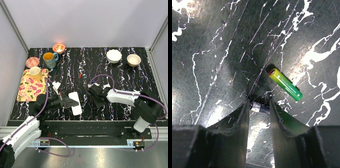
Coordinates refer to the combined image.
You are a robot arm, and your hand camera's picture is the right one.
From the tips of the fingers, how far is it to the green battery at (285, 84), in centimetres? Approximately 3.5 centimetres
